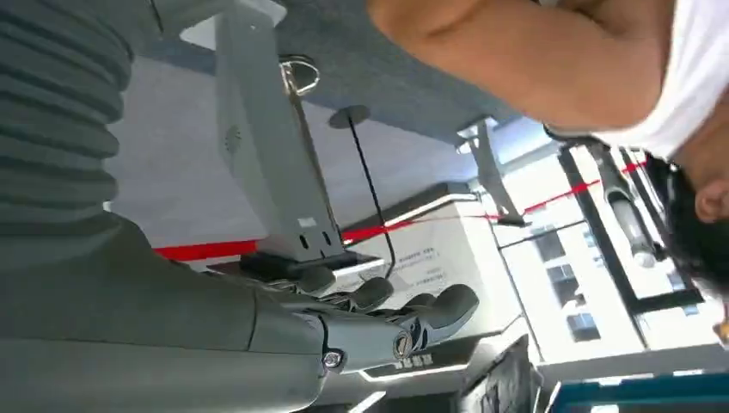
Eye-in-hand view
Question: Let me know the depth of the spot at pixel <125, 135>. Use m. Round it. Tell me briefly.
Answer: It's about 1.9 meters away.

Question: Depth estimate for the spot at pixel <269, 206>, please. Use m. Round it. Tell me briefly.
Answer: The camera is 1.1 meters from the spot at pixel <269, 206>.

Question: Can you tell how far the spot at pixel <128, 115> is from the camera? Use m. Round it. Tell me briefly.
Answer: It's 1.8 meters away.

